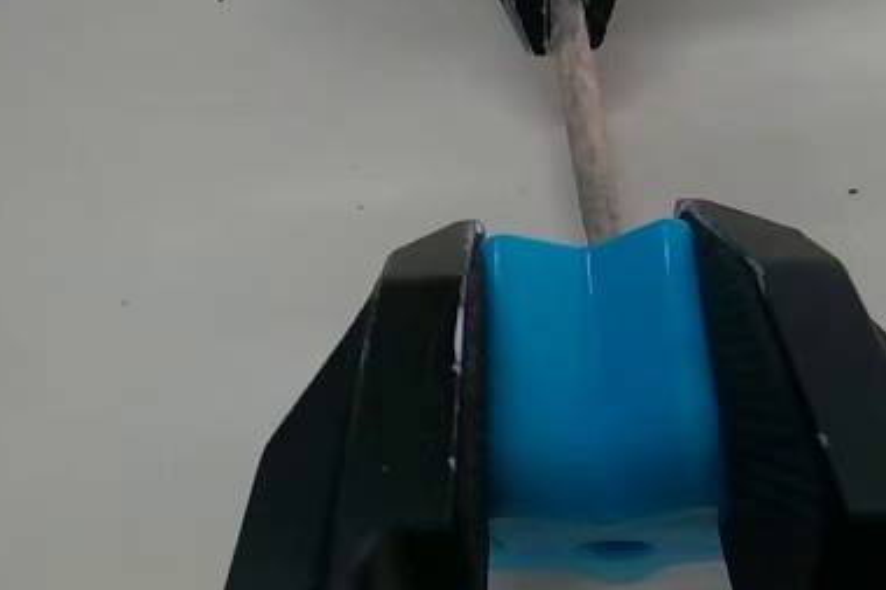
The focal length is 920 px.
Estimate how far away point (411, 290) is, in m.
0.078
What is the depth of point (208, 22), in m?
0.138
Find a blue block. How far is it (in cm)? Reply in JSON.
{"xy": [605, 455], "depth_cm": 7.6}
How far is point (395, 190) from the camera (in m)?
0.123
